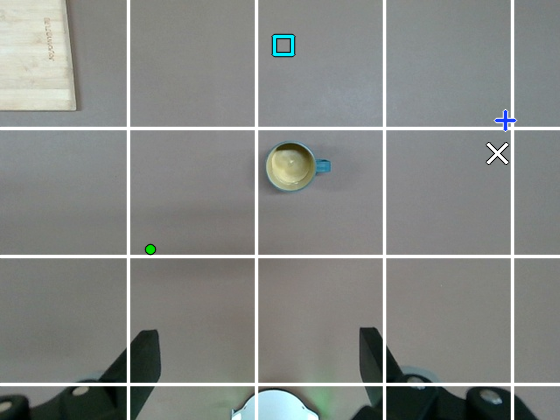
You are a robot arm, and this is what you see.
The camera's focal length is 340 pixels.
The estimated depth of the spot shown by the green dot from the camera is 664 mm.
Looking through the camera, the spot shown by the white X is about 608 mm away.
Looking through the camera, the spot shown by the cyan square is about 589 mm away.
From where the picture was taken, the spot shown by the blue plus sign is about 597 mm away.
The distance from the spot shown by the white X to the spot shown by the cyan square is 429 mm.
